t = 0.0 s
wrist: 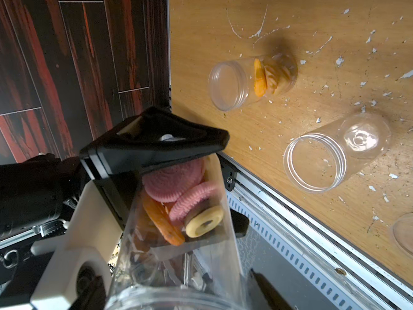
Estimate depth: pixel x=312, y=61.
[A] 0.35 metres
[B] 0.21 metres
[A] 0.35 metres
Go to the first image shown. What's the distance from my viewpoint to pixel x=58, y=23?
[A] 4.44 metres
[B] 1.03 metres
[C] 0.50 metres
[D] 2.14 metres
[C] 0.50 metres
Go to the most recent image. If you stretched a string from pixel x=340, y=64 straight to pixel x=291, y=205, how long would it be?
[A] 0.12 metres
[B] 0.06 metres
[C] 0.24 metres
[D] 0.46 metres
[C] 0.24 metres
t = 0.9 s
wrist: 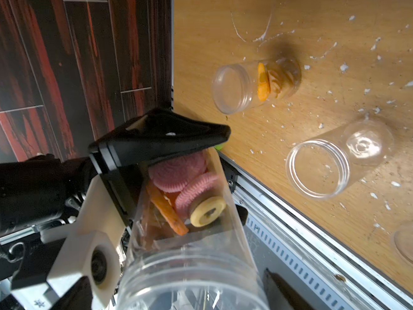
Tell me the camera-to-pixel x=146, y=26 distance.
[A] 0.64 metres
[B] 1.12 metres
[A] 0.64 metres
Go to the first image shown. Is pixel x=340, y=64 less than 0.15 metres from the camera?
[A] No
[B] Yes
[A] No
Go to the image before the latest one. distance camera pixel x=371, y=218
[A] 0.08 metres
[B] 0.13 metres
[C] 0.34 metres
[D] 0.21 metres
[C] 0.34 metres
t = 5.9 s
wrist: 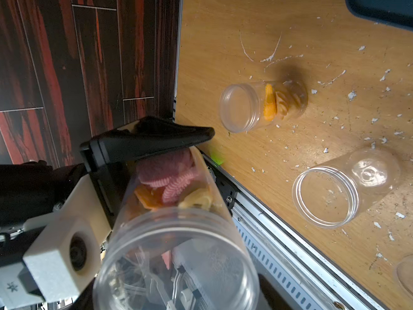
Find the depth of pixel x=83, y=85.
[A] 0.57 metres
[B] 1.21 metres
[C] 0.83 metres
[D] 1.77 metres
[A] 0.57 metres
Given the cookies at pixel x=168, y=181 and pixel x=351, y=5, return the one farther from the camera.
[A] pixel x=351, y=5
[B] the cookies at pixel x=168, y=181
[A] pixel x=351, y=5
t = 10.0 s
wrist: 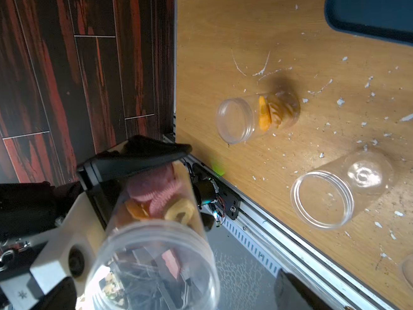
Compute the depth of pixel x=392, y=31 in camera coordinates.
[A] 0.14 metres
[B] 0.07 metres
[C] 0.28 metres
[C] 0.28 metres
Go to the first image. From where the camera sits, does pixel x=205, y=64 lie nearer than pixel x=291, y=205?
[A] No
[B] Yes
[A] No
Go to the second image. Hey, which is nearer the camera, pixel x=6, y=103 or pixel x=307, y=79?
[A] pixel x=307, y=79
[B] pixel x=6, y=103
[A] pixel x=307, y=79
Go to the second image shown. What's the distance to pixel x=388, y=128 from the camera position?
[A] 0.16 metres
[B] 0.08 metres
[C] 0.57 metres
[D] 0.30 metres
[D] 0.30 metres
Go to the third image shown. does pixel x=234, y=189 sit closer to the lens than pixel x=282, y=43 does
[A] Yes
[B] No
[B] No
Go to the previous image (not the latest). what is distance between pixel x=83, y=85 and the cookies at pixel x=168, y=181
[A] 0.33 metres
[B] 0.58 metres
[B] 0.58 metres
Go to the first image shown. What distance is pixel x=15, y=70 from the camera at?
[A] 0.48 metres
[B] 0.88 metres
[A] 0.48 metres
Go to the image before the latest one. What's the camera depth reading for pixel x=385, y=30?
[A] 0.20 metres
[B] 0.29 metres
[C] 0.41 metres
[B] 0.29 metres
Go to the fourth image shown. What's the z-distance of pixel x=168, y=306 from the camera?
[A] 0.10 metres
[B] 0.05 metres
[A] 0.10 metres
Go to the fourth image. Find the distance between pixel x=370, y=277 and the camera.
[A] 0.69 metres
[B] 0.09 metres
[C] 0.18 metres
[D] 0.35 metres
[D] 0.35 metres
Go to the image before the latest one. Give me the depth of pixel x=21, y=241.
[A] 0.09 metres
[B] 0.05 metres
[A] 0.09 metres
